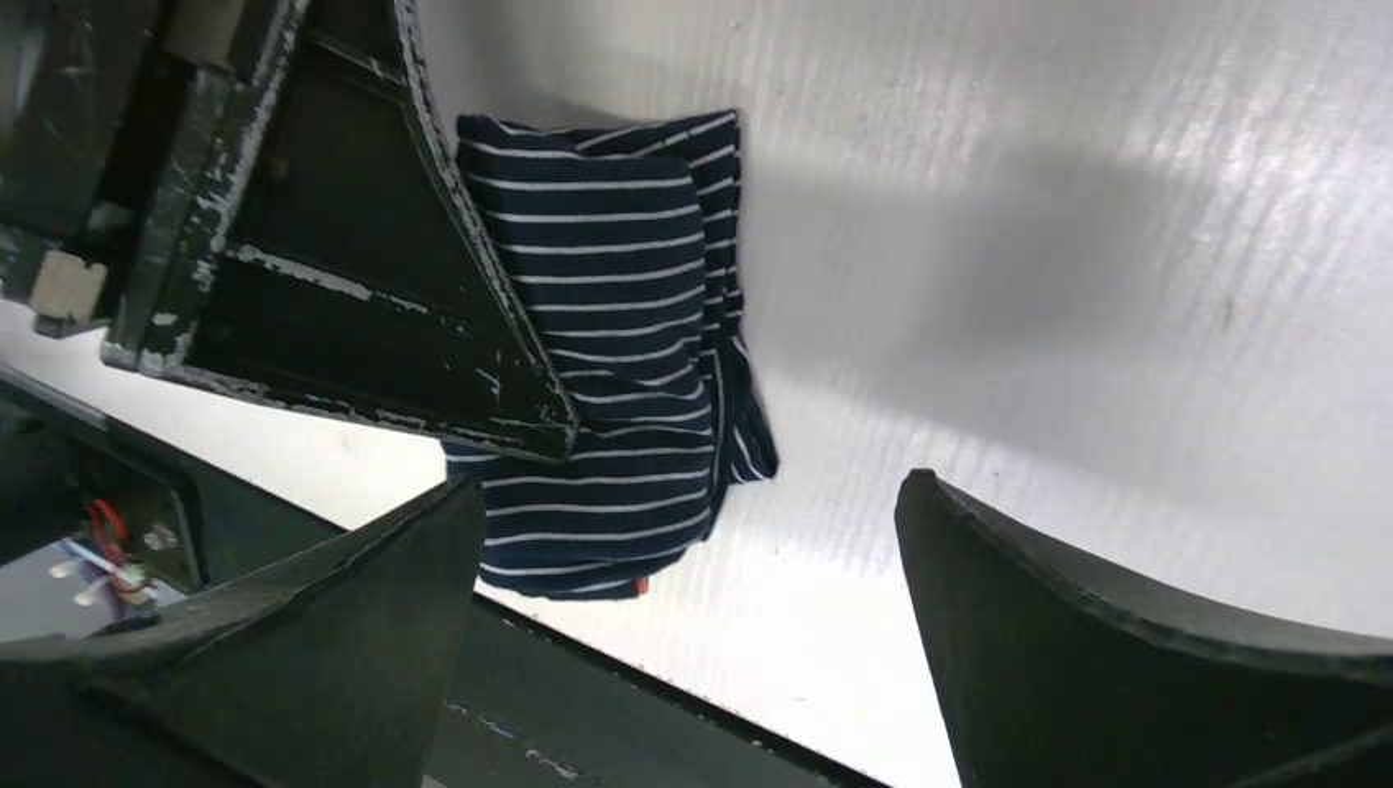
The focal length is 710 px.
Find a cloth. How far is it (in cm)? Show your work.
Position in the image: (616, 329)
Opposite edges: (604, 129), (613, 600)
Apparent size = √((613 − 604)² + (600 − 129)²) = 471 px
Physical size ≈ 11.5 cm
Depth = focal length × physical size ÷ apparent size = 710 × 11.5 ÷ 471 = 17.3 cm
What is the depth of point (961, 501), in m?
0.122
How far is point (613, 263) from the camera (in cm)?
15.6
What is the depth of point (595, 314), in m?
0.158
